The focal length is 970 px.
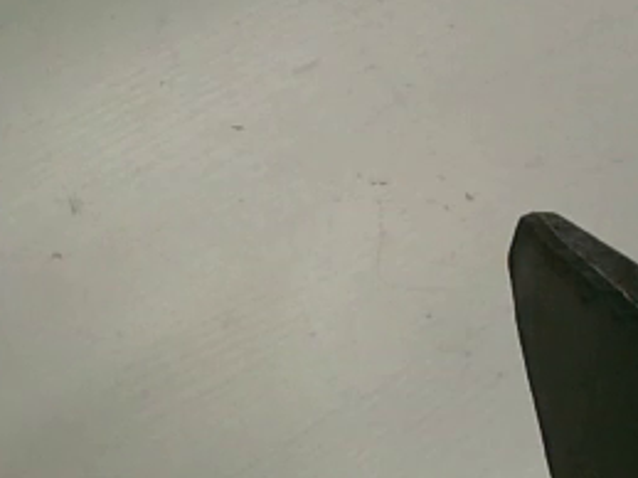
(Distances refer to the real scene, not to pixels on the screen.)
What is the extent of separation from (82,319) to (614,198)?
0.656ft

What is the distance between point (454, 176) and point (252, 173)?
0.248 ft

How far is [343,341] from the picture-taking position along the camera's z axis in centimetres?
34.3

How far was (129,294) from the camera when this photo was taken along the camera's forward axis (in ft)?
1.12

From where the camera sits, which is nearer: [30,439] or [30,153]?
[30,439]

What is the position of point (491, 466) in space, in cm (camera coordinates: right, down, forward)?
(5.7, 7.5, 33.6)

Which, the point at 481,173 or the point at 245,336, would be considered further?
the point at 481,173

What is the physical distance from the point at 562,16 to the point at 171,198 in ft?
0.57

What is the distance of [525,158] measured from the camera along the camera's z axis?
37.0cm

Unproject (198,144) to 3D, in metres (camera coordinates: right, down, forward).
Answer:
(-0.045, -0.036, 0.359)

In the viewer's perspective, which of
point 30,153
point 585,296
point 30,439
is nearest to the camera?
point 585,296

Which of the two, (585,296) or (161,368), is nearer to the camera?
(585,296)

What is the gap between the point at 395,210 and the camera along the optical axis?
359 mm

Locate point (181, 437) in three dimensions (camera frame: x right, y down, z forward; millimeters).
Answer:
(-46, 65, 329)

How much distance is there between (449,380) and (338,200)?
0.07m

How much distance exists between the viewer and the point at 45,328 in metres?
0.33

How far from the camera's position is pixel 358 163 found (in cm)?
36.2

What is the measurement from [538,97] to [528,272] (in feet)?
0.82

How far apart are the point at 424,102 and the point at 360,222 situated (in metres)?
0.06

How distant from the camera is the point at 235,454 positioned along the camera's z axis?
0.33 m

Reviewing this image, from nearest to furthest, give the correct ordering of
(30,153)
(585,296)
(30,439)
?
(585,296)
(30,439)
(30,153)

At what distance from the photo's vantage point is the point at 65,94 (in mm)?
359

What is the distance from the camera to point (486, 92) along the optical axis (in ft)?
1.24
